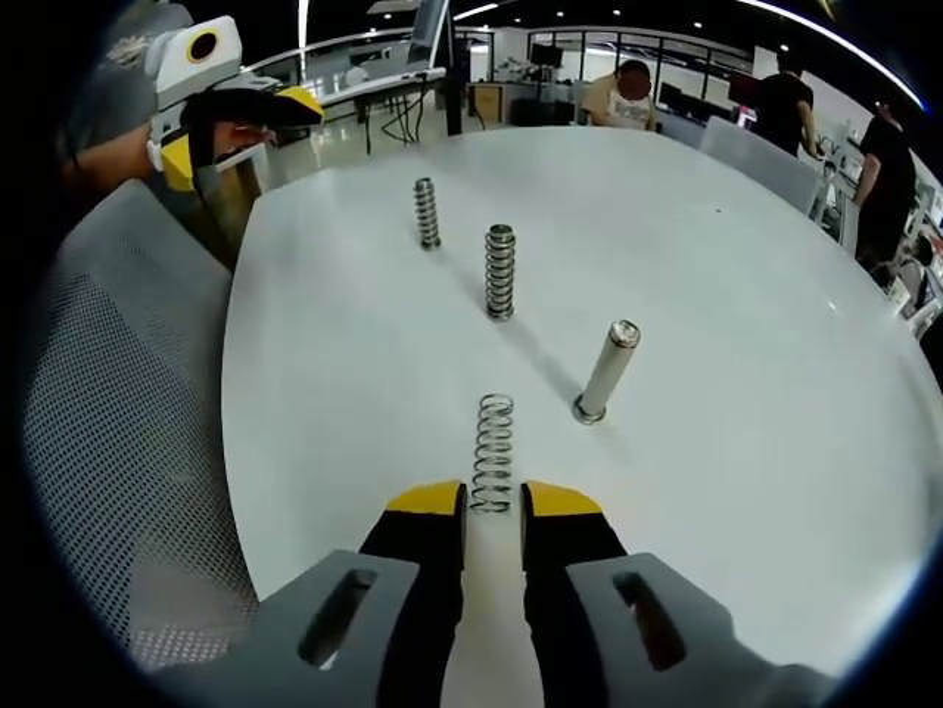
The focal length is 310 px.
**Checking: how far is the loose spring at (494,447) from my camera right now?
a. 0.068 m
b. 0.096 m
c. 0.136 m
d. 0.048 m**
c

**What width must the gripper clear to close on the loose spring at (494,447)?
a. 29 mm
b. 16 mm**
b

